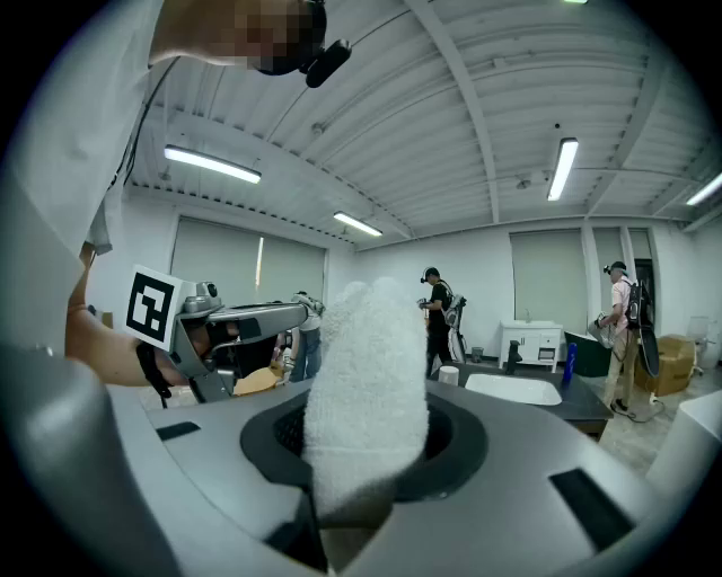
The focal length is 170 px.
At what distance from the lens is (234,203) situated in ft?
9.392

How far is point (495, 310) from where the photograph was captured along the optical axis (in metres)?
3.007

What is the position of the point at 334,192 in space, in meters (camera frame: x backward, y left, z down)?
(-2.524, 0.461, -1.568)

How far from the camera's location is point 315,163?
81.34 inches

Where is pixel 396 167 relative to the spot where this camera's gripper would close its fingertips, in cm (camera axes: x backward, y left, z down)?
(-201.0, -48.5, -179.5)

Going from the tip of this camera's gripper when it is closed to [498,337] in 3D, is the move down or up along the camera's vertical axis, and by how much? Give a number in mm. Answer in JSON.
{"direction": "down", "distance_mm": 950}

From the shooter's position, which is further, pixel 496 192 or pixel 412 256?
pixel 412 256

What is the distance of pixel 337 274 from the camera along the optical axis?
17.331 feet

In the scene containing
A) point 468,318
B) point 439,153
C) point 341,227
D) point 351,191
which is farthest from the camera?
point 341,227

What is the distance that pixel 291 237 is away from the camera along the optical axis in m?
4.121

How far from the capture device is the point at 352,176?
236.1cm

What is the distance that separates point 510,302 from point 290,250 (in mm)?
5325

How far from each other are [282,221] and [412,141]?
343.7cm

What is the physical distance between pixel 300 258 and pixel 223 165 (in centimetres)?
320.1

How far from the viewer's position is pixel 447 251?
148.90 inches

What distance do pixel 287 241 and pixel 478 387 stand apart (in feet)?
15.525

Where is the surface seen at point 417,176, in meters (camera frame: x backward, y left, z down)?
(-2.266, -0.838, -1.723)

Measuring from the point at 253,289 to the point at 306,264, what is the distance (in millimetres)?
1597

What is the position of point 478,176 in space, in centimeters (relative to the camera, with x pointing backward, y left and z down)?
(-201.6, -175.5, -171.2)

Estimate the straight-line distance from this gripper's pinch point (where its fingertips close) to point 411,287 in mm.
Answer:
4425

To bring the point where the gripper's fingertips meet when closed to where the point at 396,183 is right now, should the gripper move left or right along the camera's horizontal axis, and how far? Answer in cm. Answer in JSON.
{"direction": "right", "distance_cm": 54.8}

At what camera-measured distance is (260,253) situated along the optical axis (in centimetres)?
372.1

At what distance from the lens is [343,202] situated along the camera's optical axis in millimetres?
3133

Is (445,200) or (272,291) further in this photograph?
(272,291)

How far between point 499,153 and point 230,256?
5132mm

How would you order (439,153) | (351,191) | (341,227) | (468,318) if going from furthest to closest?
(341,227)
(468,318)
(351,191)
(439,153)
